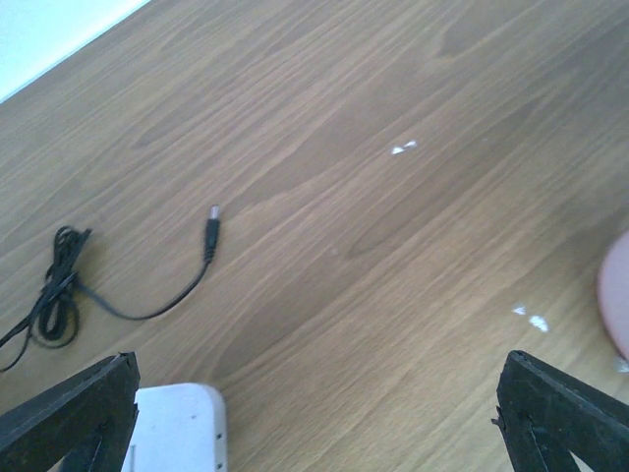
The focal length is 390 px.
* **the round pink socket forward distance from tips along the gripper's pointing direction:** 9.5 centimeters
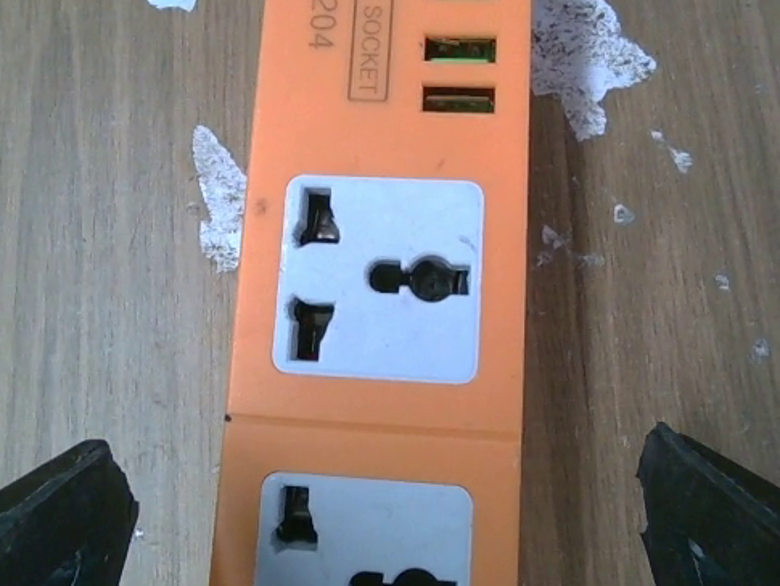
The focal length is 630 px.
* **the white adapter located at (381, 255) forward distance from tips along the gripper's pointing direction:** 2.4 centimeters
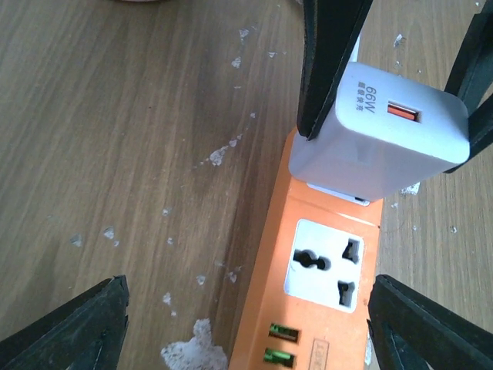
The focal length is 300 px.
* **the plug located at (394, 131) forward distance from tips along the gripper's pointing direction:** 2.7 centimeters
